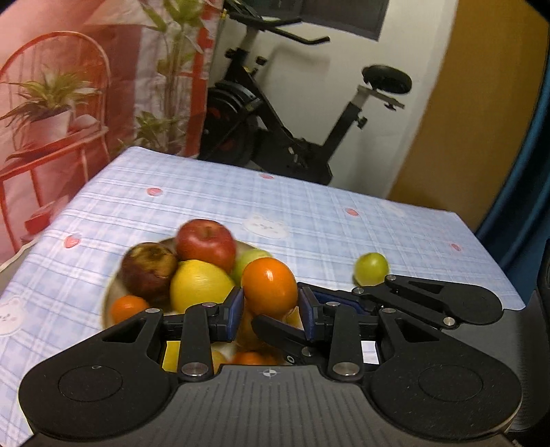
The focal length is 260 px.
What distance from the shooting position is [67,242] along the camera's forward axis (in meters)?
0.257

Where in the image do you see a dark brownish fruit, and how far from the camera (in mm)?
[150,268], 200 mm

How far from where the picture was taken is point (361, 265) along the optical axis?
30.5 centimetres

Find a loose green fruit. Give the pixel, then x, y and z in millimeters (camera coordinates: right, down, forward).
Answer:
[371, 268], at (123, 44, 295)

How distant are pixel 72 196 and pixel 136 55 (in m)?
0.520

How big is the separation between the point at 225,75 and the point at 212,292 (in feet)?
3.974

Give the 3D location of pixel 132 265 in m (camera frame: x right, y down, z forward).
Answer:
(-0.121, 0.029, 0.199)

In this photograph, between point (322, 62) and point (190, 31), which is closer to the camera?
point (190, 31)

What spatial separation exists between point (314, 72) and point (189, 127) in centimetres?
70.4

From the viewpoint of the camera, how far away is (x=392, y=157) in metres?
1.206

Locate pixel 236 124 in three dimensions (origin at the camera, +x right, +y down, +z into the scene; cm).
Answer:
(-16.2, -51.2, 113.6)

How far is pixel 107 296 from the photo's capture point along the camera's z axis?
0.197 meters

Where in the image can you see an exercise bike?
[275, 131]

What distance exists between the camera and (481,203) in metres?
0.582

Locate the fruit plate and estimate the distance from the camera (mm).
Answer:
[109,292], 202 mm

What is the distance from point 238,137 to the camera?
119.7 cm

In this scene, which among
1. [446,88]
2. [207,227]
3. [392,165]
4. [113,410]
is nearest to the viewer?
[113,410]

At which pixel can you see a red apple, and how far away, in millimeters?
(206, 243), 236 millimeters

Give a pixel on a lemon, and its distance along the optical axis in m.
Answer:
(199, 289), 0.193 m

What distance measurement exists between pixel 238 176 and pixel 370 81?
69.6 centimetres

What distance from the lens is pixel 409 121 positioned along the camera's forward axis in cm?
107.8

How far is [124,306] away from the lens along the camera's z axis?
0.598 ft
